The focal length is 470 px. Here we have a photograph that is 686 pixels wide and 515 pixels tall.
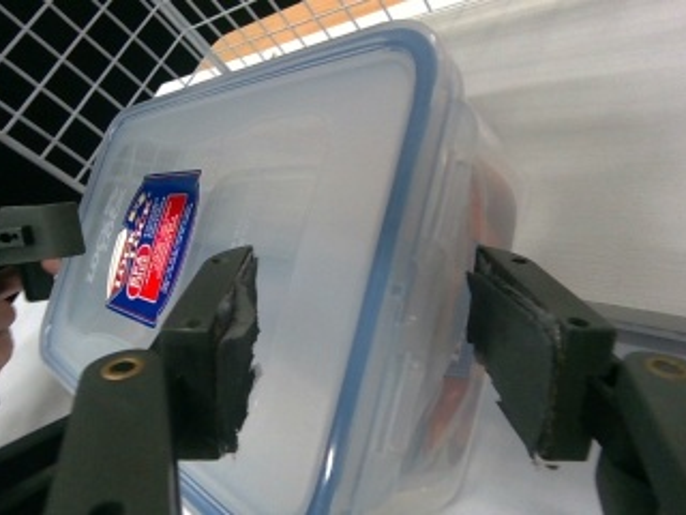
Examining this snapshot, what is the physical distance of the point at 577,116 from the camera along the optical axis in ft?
0.55

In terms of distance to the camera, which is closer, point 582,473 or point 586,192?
point 582,473

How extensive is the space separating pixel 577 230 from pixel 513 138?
5.0 cm

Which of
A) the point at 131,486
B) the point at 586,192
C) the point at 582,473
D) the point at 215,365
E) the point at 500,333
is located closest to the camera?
the point at 131,486

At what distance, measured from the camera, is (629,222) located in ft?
0.45

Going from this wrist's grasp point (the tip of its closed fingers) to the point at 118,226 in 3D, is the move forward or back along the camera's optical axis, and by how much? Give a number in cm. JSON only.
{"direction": "forward", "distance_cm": 9.5}

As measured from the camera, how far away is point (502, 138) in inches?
7.16

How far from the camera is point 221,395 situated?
2.63 inches

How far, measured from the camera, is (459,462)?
143 millimetres

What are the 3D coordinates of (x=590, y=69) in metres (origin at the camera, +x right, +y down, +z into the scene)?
(0.090, -0.068, 0.172)

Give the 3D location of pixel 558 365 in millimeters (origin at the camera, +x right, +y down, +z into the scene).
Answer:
(32, 16, 70)

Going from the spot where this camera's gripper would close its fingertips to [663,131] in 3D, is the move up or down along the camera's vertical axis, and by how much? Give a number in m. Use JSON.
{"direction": "up", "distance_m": 0.045}

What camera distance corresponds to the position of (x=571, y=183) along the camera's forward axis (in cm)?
15.6

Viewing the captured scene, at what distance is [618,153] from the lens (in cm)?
15.1

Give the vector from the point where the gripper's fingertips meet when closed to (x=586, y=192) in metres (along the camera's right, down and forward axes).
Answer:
(0.073, -0.027, 0.038)

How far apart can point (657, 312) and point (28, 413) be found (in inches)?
14.61

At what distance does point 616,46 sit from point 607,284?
3.73 inches

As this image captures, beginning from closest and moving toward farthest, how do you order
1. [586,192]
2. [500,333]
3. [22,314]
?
1. [500,333]
2. [586,192]
3. [22,314]

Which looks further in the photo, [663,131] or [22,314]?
[22,314]

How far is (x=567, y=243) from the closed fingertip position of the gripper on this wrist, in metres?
0.07

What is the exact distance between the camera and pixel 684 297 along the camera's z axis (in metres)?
0.12

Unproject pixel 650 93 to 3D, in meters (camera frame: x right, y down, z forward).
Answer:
(0.100, -0.053, 0.154)

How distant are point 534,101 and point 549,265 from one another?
0.236 ft

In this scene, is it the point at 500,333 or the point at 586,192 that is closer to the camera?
the point at 500,333

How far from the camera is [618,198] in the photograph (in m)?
0.14

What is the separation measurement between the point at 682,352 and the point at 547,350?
0.265 feet
